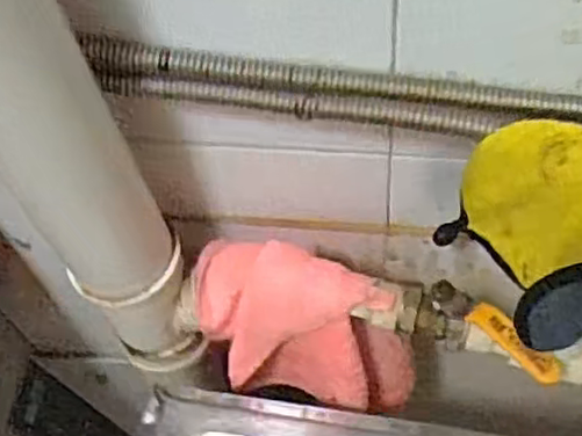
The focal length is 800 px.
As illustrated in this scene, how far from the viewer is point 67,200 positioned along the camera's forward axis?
0.495 meters

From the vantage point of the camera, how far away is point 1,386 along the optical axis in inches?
35.51

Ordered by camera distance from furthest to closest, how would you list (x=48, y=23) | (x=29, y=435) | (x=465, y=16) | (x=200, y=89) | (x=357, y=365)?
(x=29, y=435) > (x=357, y=365) > (x=465, y=16) > (x=200, y=89) > (x=48, y=23)

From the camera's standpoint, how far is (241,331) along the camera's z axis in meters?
0.579

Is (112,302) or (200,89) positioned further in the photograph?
(112,302)

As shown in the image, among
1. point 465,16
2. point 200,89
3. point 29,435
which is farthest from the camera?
point 29,435

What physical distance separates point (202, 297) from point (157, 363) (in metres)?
0.134

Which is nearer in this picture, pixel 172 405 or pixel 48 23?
pixel 48 23

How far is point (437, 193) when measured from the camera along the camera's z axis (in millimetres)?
591

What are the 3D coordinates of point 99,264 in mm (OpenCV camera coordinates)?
(-128, 31, 538)

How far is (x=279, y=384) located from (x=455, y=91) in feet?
1.052

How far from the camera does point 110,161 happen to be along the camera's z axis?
492 mm

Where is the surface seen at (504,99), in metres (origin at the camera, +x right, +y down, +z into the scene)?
(0.124, -0.069, 0.465)

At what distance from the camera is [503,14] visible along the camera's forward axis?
0.536 metres

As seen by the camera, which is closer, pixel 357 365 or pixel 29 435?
pixel 357 365

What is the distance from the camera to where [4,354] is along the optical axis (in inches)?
35.49

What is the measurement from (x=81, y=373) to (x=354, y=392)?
0.463 metres

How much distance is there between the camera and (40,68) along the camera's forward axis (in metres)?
0.429

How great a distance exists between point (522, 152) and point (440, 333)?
0.467ft

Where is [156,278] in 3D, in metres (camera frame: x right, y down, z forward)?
(-0.095, 0.043, 0.568)

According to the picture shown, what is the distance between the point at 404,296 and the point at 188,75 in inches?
7.94

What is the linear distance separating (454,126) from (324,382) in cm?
27.5

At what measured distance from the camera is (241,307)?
56.5cm
